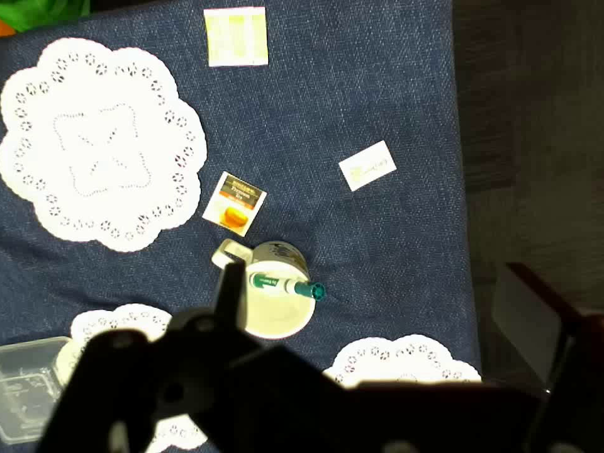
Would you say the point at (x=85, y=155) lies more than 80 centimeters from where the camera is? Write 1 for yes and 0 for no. 0
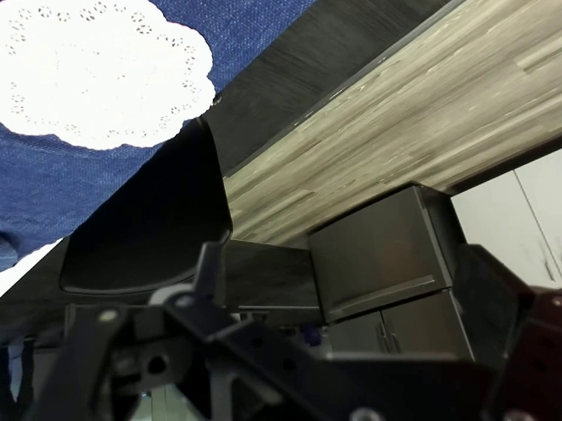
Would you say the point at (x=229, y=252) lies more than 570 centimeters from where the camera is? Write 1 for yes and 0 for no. 0
